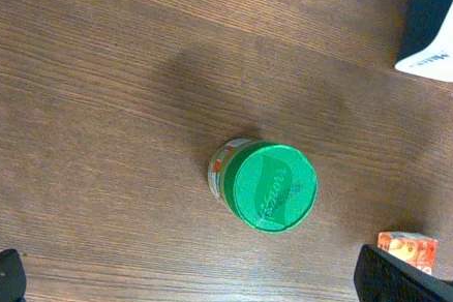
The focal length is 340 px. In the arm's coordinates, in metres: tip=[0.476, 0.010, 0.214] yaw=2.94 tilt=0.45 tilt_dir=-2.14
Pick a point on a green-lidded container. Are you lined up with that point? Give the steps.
Green-lidded container: at (261, 173)
Where the gripper would land: (150, 175)
Offset right in the image ≈ 0.074 m
Offset up in the image ≈ 0.010 m
Image right, in the arm's axes = (cos(yaw), sin(yaw)) = (cos(2.94), sin(2.94)) = (-0.980, 0.200)
Image up, in the arm's axes = (-sin(yaw), cos(yaw)) = (-0.200, -0.980)
Move = offset right × image right + offset up × image up = 0.074 × (-0.980, 0.200) + 0.010 × (-0.200, -0.980) = (-0.075, 0.005) m
New position = tip + move = (0.476, 0.010) + (-0.075, 0.005) = (0.401, 0.015) m
Length of the move = √((-0.075)² + 0.005²) = 0.075 m
Lined up (within 0.02 m)? 0.075 ≥ 0.02, so no
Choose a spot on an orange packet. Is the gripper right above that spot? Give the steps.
Orange packet: at (411, 246)
Where the gripper would land: (150, 175)
Offset right in the image ≈ 0.265 m
Offset up in the image ≈ -0.075 m
Image right, in the arm's axes = (cos(yaw), sin(yaw)) = (cos(2.94), sin(2.94)) = (-0.980, 0.200)
Image up, in the arm's axes = (-sin(yaw), cos(yaw)) = (-0.200, -0.980)
Move = offset right × image right + offset up × image up = 0.265 × (-0.980, 0.200) + (-0.075) × (-0.200, -0.980) = (-0.245, 0.127) m
New position = tip + move = (0.476, 0.010) + (-0.245, 0.127) = (0.231, 0.137) m
Length of the move = √((-0.245)² + 0.127²) = 0.276 m
Lined up (within 0.02 m)? 0.276 ≥ 0.02, so no
